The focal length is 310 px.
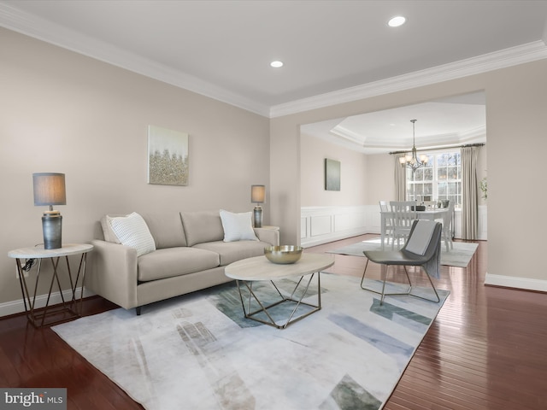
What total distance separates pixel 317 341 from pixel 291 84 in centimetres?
362

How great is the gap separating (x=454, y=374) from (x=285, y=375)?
100cm

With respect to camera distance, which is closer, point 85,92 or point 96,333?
point 96,333

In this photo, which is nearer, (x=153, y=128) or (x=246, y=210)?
(x=153, y=128)

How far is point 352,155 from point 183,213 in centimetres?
610

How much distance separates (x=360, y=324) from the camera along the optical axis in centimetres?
256

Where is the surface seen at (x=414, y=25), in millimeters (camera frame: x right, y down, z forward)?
(1378, -1763, 3031)

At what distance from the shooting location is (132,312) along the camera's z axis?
2.89 meters

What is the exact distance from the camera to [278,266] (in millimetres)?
2637

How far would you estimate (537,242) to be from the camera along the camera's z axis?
3.46 m

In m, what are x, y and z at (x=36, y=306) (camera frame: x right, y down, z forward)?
(-2.28, 0.97, 2.97)

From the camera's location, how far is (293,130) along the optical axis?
215 inches

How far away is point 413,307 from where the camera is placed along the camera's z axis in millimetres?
2938

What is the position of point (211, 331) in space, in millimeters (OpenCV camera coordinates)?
(-486, 996, 2428)

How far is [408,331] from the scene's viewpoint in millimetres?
2418

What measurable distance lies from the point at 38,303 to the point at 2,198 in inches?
41.1

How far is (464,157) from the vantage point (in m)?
7.91

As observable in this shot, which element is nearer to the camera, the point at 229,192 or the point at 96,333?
the point at 96,333

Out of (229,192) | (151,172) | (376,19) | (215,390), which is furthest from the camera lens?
(229,192)

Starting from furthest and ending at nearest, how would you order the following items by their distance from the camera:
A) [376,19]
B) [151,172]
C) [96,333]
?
1. [151,172]
2. [376,19]
3. [96,333]

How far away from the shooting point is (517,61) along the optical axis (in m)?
3.55

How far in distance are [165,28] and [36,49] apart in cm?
123

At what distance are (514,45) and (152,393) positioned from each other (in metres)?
4.72
